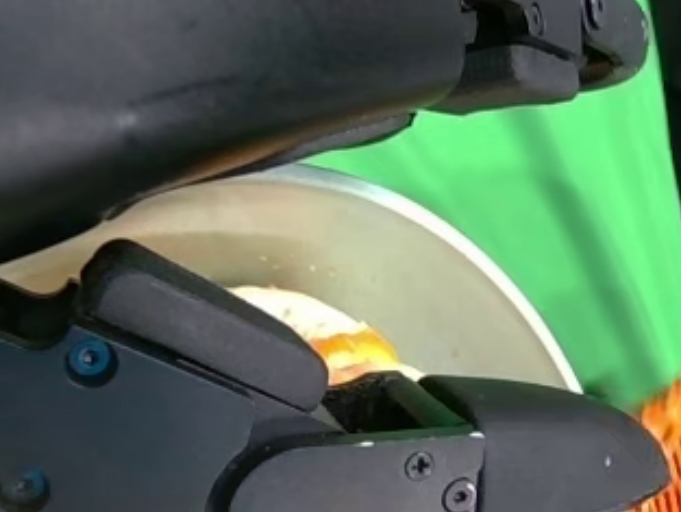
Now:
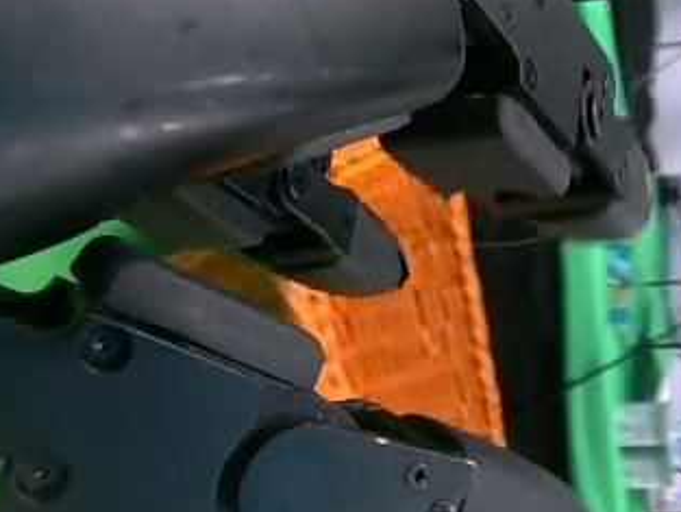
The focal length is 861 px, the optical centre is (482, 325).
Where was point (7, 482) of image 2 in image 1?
on the gripper
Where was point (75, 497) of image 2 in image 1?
on the gripper
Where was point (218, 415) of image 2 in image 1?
on the gripper
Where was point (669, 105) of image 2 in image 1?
out of view
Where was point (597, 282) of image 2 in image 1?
out of view
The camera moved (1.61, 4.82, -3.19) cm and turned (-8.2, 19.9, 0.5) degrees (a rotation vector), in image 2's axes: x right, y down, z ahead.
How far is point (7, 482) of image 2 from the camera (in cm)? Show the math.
Same point in image 1: it moves with the camera, so can't triangulate
Depth by eye: about 7.9 cm
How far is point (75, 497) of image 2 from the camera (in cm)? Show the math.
Same point in image 1: it moves with the camera, so can't triangulate
Depth by eye: about 8.3 cm
